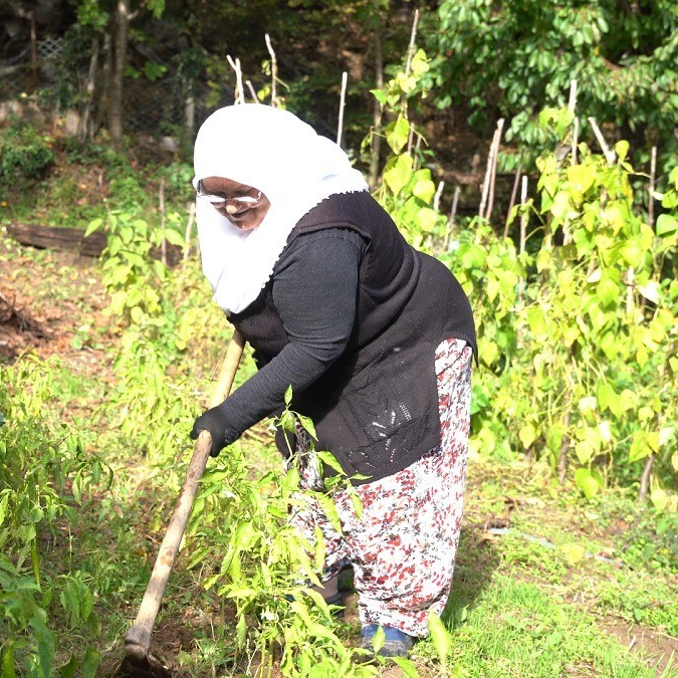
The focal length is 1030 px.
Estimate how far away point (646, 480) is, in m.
4.531
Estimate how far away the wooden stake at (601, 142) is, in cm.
436.7
